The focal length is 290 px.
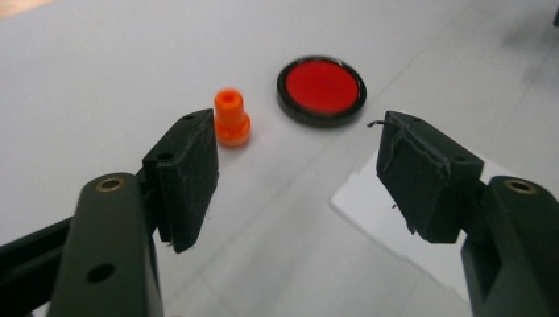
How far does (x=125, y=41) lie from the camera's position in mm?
248

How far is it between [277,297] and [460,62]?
261 millimetres

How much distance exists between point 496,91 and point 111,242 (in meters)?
0.300

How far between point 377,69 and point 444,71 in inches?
2.44

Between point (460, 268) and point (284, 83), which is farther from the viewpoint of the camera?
point (284, 83)

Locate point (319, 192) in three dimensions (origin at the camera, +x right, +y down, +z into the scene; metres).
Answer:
(0.025, 0.021, 0.182)

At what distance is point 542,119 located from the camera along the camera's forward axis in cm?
23.1

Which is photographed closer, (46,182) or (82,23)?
(46,182)

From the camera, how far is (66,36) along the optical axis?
246mm

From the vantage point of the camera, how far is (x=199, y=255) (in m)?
0.156

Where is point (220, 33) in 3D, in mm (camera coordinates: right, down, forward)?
(-54, -115, 262)

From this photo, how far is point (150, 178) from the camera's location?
7.7 cm

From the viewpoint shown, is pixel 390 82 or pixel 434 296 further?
pixel 390 82

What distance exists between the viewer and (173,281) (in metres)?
0.148

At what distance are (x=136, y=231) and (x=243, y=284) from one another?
0.105 m

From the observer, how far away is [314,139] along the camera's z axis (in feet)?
0.672

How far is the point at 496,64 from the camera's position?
26.6 cm
